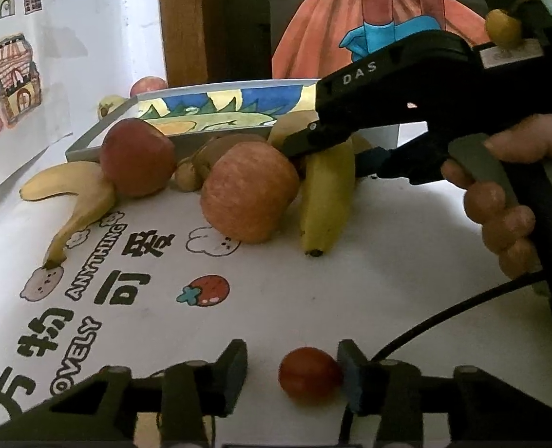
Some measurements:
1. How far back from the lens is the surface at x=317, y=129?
21.4 centimetres
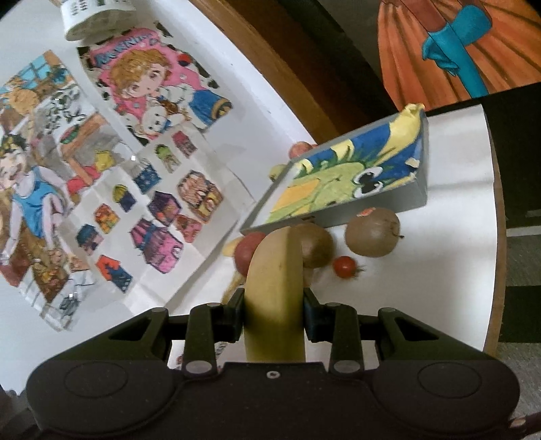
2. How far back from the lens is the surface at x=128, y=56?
41.1 centimetres
